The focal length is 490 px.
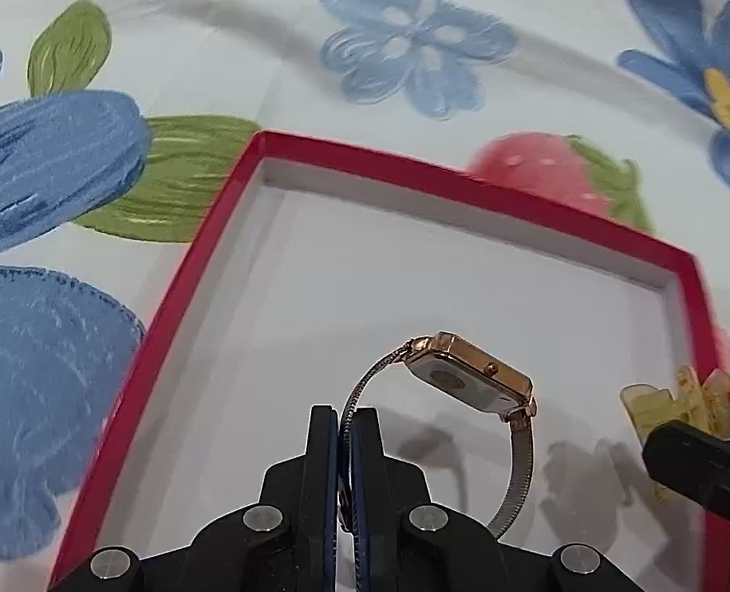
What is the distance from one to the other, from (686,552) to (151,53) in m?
0.33

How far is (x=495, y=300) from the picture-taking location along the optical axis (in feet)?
0.65

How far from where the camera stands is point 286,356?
6.56 inches

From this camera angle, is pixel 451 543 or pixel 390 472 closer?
pixel 451 543

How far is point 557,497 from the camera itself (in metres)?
0.16

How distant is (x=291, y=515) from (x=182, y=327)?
0.09m

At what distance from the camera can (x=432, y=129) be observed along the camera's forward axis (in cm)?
24.1

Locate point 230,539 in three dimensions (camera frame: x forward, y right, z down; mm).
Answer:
(71, -21, 39)

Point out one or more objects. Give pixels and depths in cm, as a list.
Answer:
- watch [471,374]: 12.3 cm

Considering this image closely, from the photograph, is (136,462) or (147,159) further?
(147,159)

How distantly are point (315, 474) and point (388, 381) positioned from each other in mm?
80

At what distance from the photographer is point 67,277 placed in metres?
0.15

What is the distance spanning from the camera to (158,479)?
5.28 inches

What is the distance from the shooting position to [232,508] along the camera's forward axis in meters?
0.14

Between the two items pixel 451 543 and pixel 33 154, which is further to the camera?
pixel 33 154

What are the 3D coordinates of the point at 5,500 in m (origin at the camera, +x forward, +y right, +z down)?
(0.111, -0.109, 0.063)

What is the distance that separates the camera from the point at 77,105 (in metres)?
0.19

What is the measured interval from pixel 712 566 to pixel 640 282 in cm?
13.7
